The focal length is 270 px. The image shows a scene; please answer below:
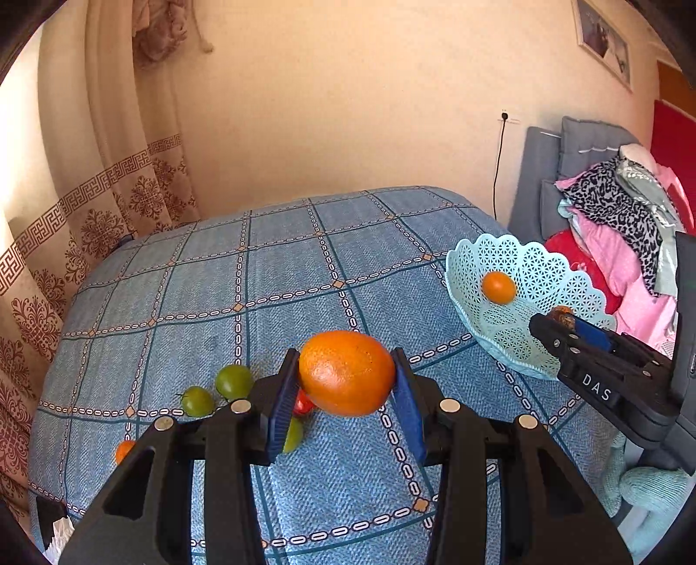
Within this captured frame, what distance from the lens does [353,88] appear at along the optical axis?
2.803 ft

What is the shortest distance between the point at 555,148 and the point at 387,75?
1.014m

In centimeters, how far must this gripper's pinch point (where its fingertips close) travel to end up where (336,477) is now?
11.8

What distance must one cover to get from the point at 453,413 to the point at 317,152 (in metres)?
1.122

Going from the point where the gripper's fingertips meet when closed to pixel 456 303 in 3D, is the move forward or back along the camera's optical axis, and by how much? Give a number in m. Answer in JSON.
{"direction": "forward", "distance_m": 0.076}

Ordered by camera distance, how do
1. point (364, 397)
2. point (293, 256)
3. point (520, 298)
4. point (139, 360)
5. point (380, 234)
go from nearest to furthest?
point (364, 397)
point (139, 360)
point (520, 298)
point (293, 256)
point (380, 234)

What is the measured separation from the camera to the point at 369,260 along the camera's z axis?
1.180ft

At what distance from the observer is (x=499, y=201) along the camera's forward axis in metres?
1.313

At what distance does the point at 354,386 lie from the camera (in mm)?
93

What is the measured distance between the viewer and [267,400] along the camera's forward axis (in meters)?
0.076

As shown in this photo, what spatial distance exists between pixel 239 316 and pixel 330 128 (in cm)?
94.6

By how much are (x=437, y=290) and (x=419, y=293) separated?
0.025 meters

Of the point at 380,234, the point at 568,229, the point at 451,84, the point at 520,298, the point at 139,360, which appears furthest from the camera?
the point at 568,229

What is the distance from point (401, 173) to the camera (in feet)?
3.710

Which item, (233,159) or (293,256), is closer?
(293,256)

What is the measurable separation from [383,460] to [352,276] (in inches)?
8.71

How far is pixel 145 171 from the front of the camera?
21.71 inches

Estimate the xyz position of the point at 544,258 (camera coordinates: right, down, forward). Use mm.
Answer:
(264, -37, 281)

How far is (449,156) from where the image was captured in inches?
43.64

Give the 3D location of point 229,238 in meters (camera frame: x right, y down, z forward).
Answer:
(-0.202, -0.084, 0.428)

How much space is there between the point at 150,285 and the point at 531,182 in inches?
65.40

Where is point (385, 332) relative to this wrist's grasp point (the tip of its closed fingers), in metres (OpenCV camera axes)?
(0.042, 0.012, 0.143)

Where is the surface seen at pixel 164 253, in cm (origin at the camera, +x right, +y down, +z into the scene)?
(-32.5, -6.0, 39.9)

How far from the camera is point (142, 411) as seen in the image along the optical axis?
19.0 cm

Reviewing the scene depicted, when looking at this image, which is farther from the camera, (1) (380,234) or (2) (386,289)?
(1) (380,234)

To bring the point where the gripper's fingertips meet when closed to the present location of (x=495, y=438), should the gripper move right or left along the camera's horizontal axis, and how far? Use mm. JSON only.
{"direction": "right", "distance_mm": 45}
